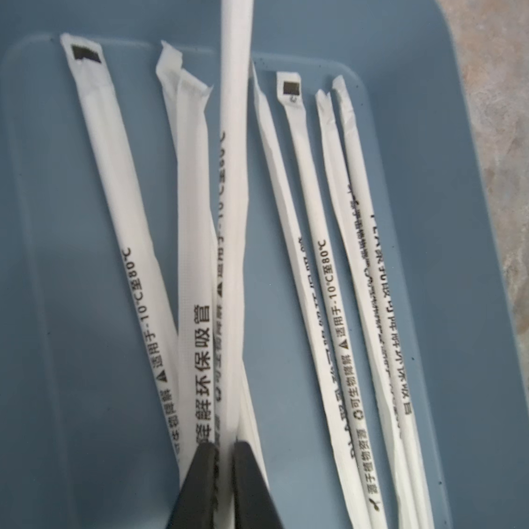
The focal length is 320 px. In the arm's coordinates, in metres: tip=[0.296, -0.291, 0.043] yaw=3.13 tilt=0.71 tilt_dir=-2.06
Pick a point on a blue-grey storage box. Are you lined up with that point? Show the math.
Blue-grey storage box: at (74, 450)
Where the gripper would land if lowered vertically: (216, 441)
Error right in the picture ~ -0.043 m
Error up in the picture ~ -0.001 m
Picture right, in the arm's axes = (cos(yaw), sin(yaw)) = (cos(3.13), sin(3.13)) = (-1.000, 0.012)
Picture up, in the arm's axes = (-sin(yaw), cos(yaw)) = (-0.012, -1.000)
Move = error right * picture right + error up * picture up = -0.043 * (-1.000, 0.012) + (-0.001) * (-0.012, -1.000) = (0.043, 0.000) m
Target = tip + move = (0.296, -0.291) + (0.043, 0.000) = (0.339, -0.291) m
Length of the move = sqrt(0.043**2 + 0.000**2) = 0.043 m
Lined up (within 0.02 m)? 0.043 >= 0.02, so no
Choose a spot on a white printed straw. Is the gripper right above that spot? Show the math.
White printed straw: at (330, 394)
Where the gripper would land if lowered vertically: (216, 441)
Error right in the picture ~ 0.050 m
Error up in the picture ~ 0.010 m
Picture right, in the arm's axes = (cos(yaw), sin(yaw)) = (cos(3.13), sin(3.13)) = (-1.000, 0.012)
Picture up, in the arm's axes = (-sin(yaw), cos(yaw)) = (-0.012, -1.000)
Move = error right * picture right + error up * picture up = 0.050 * (-1.000, 0.012) + 0.010 * (-0.012, -1.000) = (-0.050, -0.009) m
Target = tip + move = (0.296, -0.291) + (-0.050, -0.009) = (0.246, -0.300) m
Length of the move = sqrt((-0.050)**2 + (-0.009)**2) = 0.051 m
Lined up (within 0.02 m)? 0.051 >= 0.02, so no
